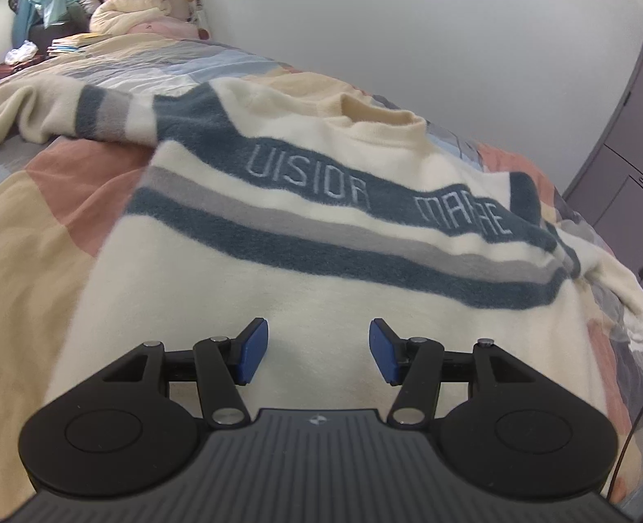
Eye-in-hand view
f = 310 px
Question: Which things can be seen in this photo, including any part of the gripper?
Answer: A striped sweater, a multicoloured bed cover, a pile of items at the back, a pale wall, grey panelled furniture or a door, and a black gripper with blue tips.

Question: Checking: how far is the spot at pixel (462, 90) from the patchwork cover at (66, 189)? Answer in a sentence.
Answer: A straight line from the spot at pixel (462, 90) to the patchwork cover at (66, 189) would be 168.9 cm long.

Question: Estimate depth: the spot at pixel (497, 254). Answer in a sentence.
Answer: The camera sees the spot at pixel (497, 254) at a depth of 28.7 cm.

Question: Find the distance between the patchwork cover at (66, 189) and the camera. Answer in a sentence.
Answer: The distance from the camera to the patchwork cover at (66, 189) is 17.8 cm.

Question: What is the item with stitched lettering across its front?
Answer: A sweater

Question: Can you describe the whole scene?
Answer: A garment with dark blue-grey and light grey stripes is spread out on a multicoloured bed cover, with a black, blue-tipped gripper in the foreground. Behind it are a plain pale wall, a pile of fabric and other items at the upper left, and a grey panelled surface at the right.

